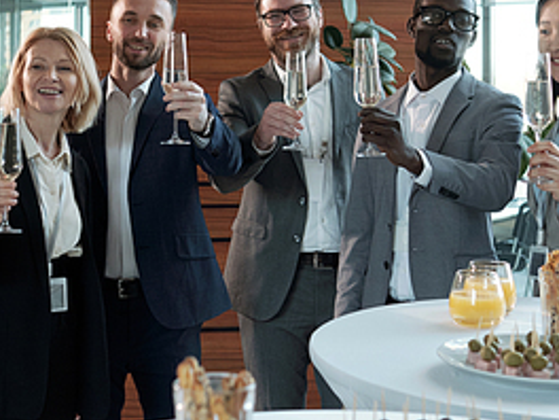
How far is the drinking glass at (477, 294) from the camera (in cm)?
202.9
